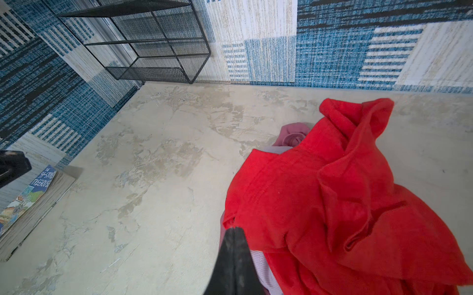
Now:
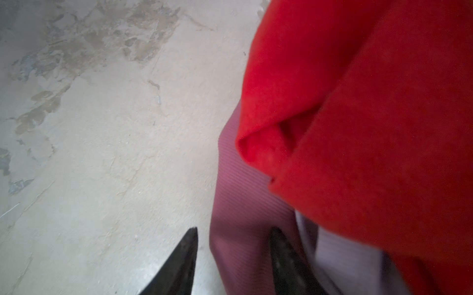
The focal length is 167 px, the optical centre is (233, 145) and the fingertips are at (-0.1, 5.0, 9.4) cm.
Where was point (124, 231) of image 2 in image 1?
[176, 269]
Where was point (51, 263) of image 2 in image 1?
[138, 290]
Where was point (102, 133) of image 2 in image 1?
[164, 216]
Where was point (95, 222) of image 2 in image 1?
[161, 265]
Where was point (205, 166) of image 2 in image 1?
[215, 232]
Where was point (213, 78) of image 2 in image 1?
[219, 186]
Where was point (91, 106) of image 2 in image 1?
[158, 201]
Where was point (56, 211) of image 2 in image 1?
[140, 261]
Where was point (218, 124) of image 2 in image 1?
[221, 210]
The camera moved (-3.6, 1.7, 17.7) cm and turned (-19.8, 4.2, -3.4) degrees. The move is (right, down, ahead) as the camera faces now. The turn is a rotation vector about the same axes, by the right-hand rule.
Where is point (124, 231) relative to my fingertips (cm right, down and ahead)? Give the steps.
In image 1: (176, 269)
Lens distortion: small
With the camera's turn undone = (176, 269) rotated by (19.8, -4.2, 3.4) degrees = (168, 194)
Shift in x = 168 - 124 = 44 px
Pixels from centre = 168 - 233 = -65 px
Depth = (focal length * move right - pixels from centre * move ahead) / shift = (167 * (-3.6) - (-65) * 17.7) / 44 = (-601.2 - (-1150.5)) / 44 = 549.3 / 44 = 12.5 cm
Right of the camera: about -8.2 cm
Down from the camera: about 6.1 cm
Offset = (right, down, depth) - fingertips = (-8.2, 6.1, 12.5) - (-0.1, 5.0, 9.4) = (-8.1, 1.1, 3.1) cm
Between the fingers? no
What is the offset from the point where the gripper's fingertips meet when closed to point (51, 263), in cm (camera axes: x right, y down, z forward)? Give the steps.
In image 1: (138, 290)
Lens distortion: small
With the camera's turn undone = (138, 290) rotated by (19.8, -4.2, 3.4) degrees = (136, 208)
Shift in x = 136 - 51 = 85 px
Pixels from centre = 136 - 233 = -97 px
Depth = (focal length * move right - pixels from centre * move ahead) / shift = (167 * (-3.6) - (-97) * 17.7) / 85 = (-601.2 - (-1716.9)) / 85 = 1115.7 / 85 = 13.1 cm
Right of the camera: about -14.4 cm
Down from the camera: about 8.7 cm
Offset = (right, down, depth) - fingertips = (-14.4, 8.7, 13.1) - (-0.1, 5.0, 9.4) = (-14.3, 3.7, 3.7) cm
Between the fingers? no
